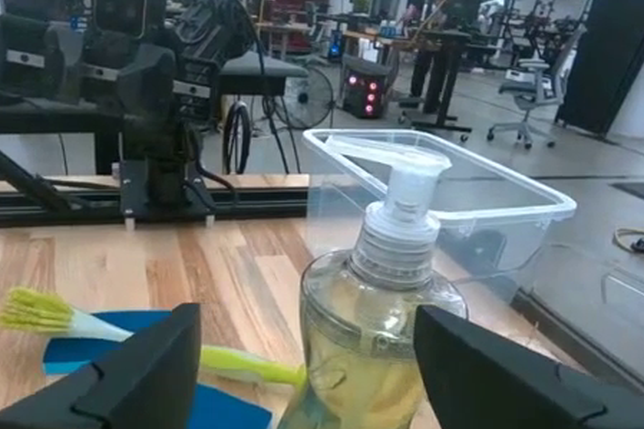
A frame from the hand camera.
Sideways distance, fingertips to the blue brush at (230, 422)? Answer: left by 3.5 centimeters
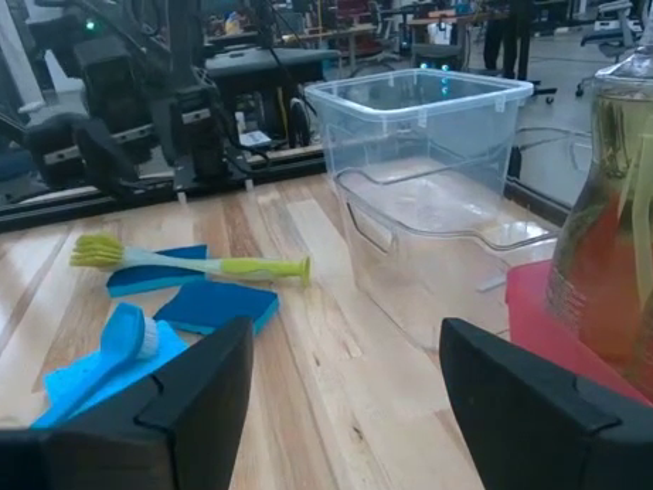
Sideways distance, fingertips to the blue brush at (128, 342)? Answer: left by 14.7 centimeters
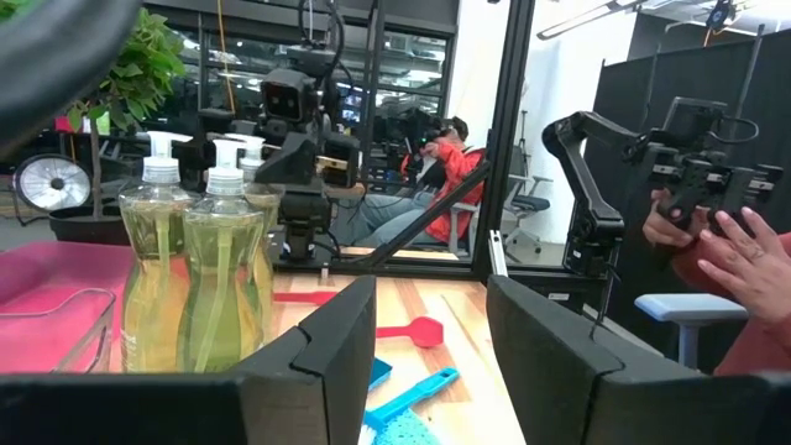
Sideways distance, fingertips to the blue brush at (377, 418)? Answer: left by 2.9 centimeters
